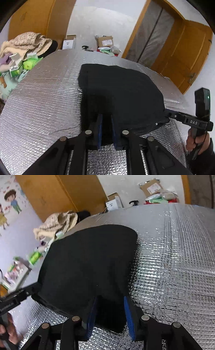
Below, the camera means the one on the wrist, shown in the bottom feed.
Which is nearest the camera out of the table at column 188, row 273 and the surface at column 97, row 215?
the table at column 188, row 273
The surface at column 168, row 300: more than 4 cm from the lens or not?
yep
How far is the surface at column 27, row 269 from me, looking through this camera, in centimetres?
84.3 cm
